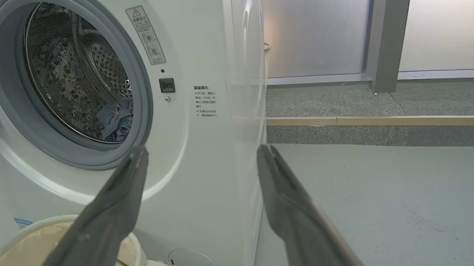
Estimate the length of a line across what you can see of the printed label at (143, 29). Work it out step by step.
Real size ≈ 8.5 cm
Edges: (133, 7), (160, 63)
Apparent size = √((160 - 133)² + (63 - 7)²) = 62 px
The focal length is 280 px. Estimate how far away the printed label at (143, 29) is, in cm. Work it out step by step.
Distance = focal length · real size / apparent size = 280 · 8.5 / 62 = 38.4 cm
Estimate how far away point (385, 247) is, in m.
0.650
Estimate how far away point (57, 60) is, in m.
0.762
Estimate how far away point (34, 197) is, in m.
0.631
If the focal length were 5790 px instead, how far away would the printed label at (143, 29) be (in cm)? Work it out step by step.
Distance = focal length · real size / apparent size = 5790 · 8.5 / 62 = 793.8 cm
